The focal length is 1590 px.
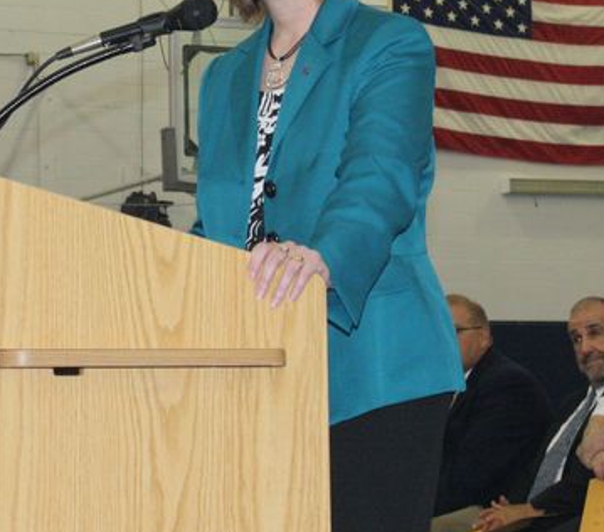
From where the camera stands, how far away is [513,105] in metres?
10.2

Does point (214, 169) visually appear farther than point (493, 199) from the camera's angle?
No

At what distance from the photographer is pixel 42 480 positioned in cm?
182

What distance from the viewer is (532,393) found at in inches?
263

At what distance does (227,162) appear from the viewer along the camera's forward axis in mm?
2436

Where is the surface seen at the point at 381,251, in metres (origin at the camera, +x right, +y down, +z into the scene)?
(0.11, -0.02, 2.12)

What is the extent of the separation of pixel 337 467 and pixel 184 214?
7.33m

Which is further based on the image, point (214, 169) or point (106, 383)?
point (214, 169)

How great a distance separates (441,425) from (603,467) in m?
3.07

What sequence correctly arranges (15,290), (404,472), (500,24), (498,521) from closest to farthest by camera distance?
(15,290) → (404,472) → (498,521) → (500,24)

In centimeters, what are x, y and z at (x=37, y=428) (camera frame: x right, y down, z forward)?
(-30, 18, 181)

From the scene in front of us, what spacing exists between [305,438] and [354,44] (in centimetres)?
64

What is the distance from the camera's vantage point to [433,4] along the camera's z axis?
9.89 metres

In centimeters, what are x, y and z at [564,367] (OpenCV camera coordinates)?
(168, 65, 1020)

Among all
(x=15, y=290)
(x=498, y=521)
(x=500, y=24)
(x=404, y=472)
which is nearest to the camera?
(x=15, y=290)

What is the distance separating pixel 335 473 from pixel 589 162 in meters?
8.51

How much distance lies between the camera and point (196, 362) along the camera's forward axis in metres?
1.91

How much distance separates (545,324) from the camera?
401 inches

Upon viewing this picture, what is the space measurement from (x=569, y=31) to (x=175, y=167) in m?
3.32

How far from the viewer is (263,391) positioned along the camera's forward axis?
1972 mm

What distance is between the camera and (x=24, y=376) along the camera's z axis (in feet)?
5.93

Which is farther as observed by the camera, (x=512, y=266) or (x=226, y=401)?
(x=512, y=266)

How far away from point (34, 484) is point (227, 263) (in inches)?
14.3
